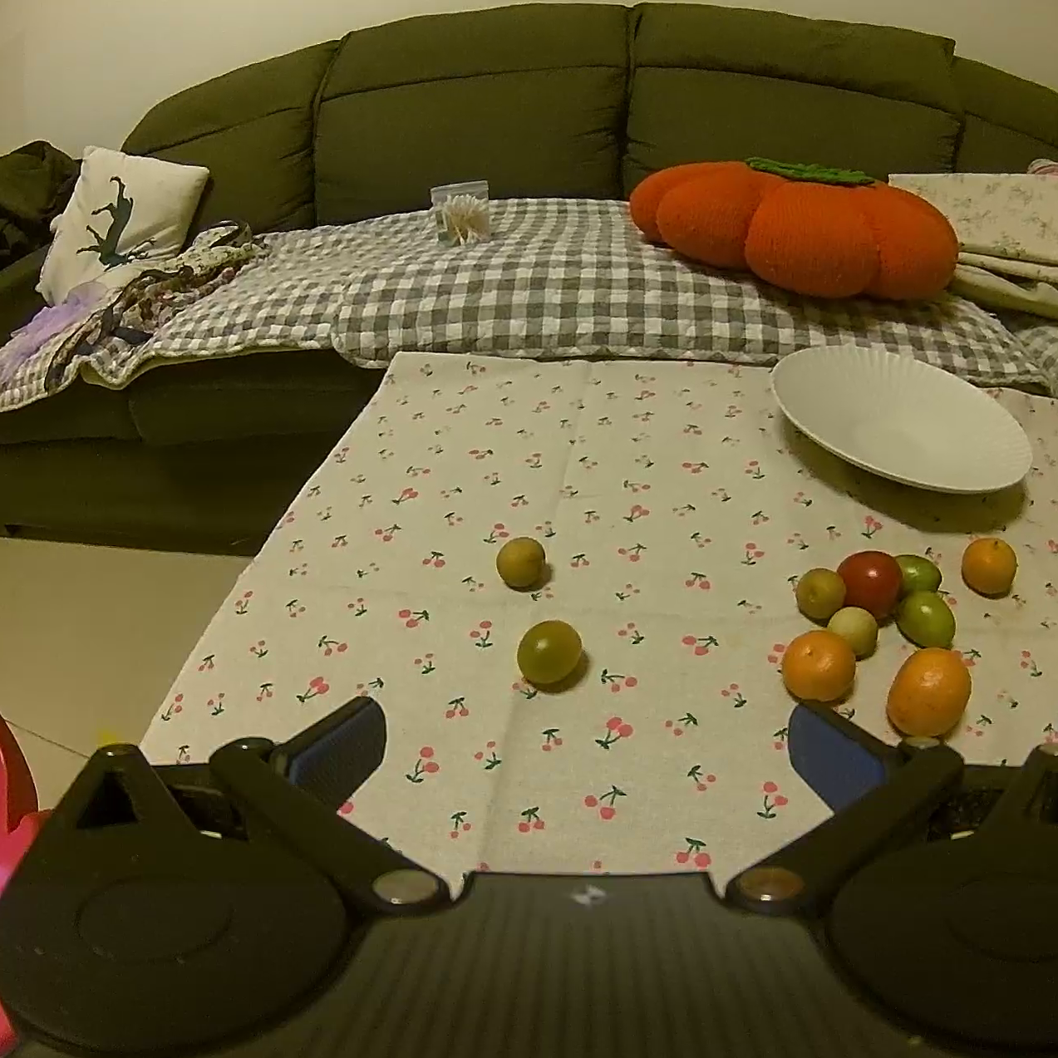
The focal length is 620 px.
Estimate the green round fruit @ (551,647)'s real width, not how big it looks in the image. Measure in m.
Looks like 0.032m.

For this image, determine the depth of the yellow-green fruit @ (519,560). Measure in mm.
333mm.

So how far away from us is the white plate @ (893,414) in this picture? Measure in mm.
Approximately 468mm.

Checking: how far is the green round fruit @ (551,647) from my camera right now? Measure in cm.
28.5cm or so.

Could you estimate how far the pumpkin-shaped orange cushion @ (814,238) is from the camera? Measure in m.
It's roughly 0.479m from the lens.

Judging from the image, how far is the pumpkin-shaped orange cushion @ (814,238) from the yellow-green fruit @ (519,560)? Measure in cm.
The distance is about 40.5cm.

